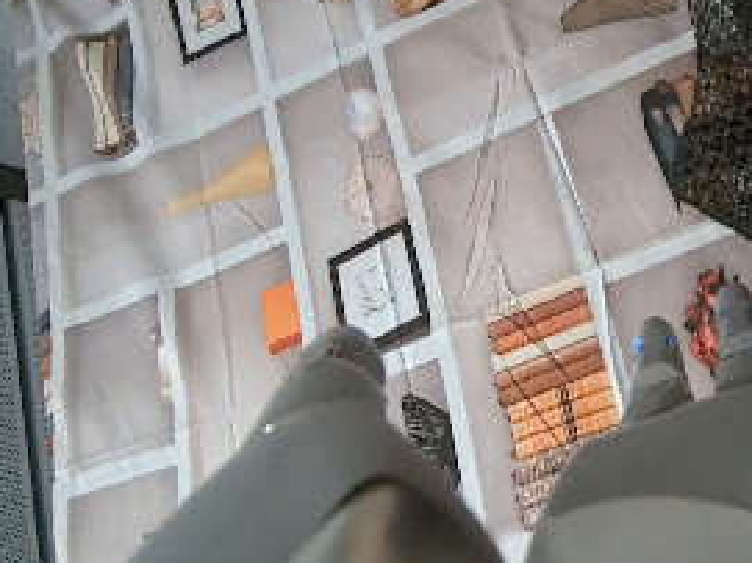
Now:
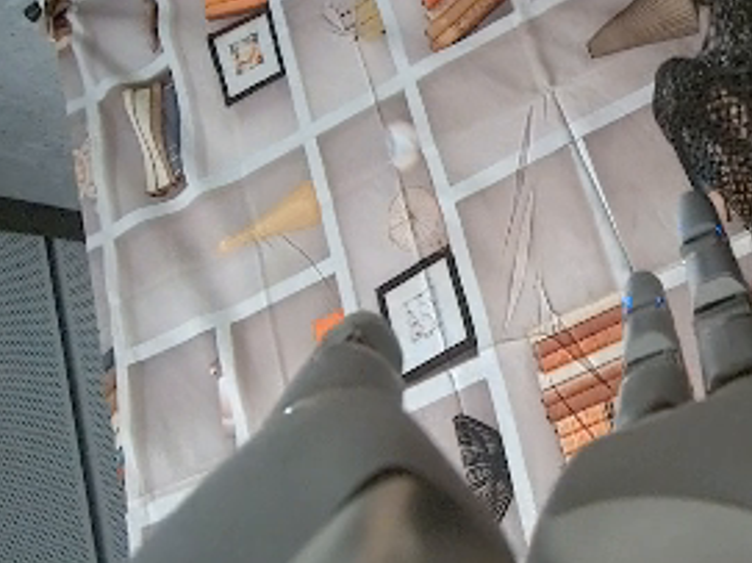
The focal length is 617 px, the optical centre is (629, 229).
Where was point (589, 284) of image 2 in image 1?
[550, 264]
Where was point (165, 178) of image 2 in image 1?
[114, 136]
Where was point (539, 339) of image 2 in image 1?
[495, 320]
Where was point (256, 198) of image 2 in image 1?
[209, 160]
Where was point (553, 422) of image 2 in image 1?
[505, 407]
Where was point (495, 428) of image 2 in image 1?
[445, 411]
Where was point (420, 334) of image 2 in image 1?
[372, 309]
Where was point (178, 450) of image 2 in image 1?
[113, 420]
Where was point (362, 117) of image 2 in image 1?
[324, 82]
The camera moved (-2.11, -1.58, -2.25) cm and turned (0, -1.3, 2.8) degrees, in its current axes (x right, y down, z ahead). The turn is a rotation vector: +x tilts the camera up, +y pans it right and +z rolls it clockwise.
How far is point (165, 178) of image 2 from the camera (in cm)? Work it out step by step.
Match in image 1: (114, 136)
Lens distortion: small, but non-square pixels can throw off triangulation
Depth by eye ~ 78.2 cm
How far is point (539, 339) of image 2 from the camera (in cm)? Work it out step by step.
Match in image 1: (495, 320)
Lens distortion: small, but non-square pixels can throw off triangulation
Depth by eye ~ 61.0 cm
